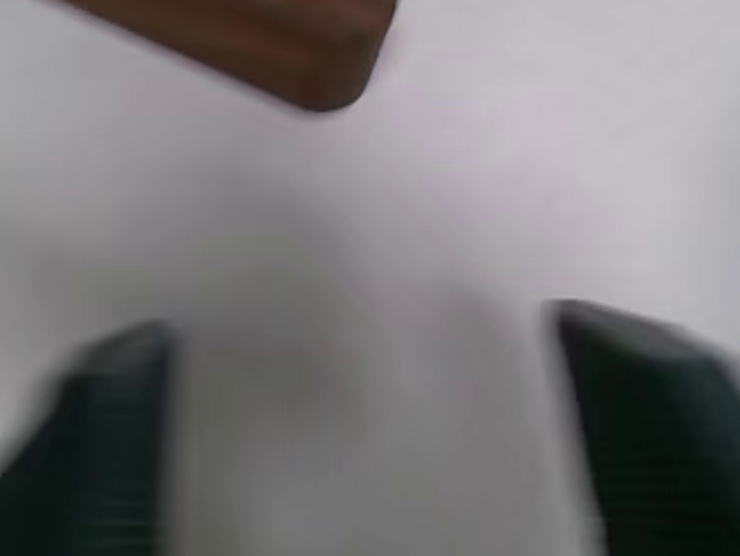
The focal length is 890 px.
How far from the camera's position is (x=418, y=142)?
0.15m

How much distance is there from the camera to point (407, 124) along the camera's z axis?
0.507ft

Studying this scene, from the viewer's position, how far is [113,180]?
0.13 m

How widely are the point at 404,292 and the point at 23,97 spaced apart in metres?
0.07

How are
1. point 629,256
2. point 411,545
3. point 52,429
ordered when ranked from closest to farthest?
point 52,429 < point 411,545 < point 629,256

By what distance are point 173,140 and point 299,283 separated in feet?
0.11

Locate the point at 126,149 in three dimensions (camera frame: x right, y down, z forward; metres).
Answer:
(-0.039, -0.020, 0.138)

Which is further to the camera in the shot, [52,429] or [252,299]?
[252,299]

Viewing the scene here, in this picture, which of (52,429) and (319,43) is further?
(319,43)

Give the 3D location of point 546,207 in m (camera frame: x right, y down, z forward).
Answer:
(0.029, -0.012, 0.151)

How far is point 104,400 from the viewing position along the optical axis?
0.248 ft

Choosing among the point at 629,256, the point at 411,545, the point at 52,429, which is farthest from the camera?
the point at 629,256

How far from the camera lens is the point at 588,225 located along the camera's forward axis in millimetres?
151

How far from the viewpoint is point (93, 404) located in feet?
0.25

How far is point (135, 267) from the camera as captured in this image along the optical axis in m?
0.13

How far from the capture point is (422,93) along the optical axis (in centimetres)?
15.9

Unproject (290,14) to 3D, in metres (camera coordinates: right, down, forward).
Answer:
(-0.012, -0.041, 0.136)

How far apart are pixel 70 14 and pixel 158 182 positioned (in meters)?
0.04

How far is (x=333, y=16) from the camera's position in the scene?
13.7 centimetres

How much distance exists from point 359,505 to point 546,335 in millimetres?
43

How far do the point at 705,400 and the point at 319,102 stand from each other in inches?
3.54

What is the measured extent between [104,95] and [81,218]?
0.03 meters
